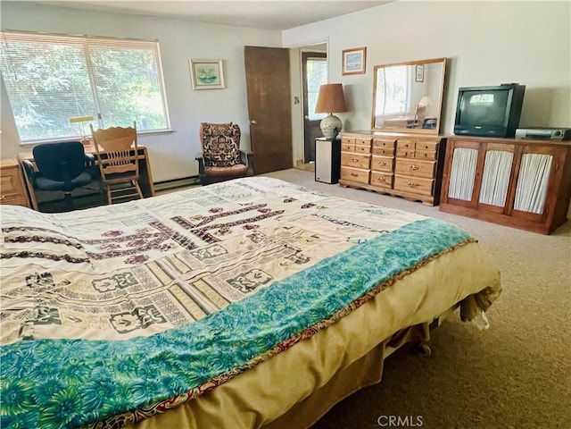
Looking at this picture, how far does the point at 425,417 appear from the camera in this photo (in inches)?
53.1

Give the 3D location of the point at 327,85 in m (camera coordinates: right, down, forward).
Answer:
(0.61, -1.85, 4.78)

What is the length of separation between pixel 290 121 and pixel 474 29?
3.13 m

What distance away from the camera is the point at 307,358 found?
0.93 m

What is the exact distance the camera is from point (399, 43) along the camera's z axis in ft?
13.8

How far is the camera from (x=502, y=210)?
3217mm

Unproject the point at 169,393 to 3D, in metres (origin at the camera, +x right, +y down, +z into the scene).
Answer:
(-0.26, 0.40, 0.74)

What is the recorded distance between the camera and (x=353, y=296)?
1.08 m

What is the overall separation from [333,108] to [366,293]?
13.5 ft

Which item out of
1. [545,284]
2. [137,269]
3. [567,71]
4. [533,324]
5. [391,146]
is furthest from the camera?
[391,146]

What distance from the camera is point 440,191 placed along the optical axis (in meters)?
3.82

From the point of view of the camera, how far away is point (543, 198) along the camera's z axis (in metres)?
2.94

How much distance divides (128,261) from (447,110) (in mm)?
3896

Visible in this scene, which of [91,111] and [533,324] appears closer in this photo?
[533,324]

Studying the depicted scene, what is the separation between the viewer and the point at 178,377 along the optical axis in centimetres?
78

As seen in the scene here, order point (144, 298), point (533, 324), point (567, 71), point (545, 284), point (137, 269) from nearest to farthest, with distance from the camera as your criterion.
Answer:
point (144, 298) < point (137, 269) < point (533, 324) < point (545, 284) < point (567, 71)

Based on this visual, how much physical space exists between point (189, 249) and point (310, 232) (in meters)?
0.55

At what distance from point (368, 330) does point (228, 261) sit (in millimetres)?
586

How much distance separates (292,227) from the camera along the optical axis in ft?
5.36

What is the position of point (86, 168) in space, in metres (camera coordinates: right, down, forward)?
(-2.25, -0.52, 3.76)

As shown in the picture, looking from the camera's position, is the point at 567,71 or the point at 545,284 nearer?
the point at 545,284

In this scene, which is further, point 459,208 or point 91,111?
point 91,111

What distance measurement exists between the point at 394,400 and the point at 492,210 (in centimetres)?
258
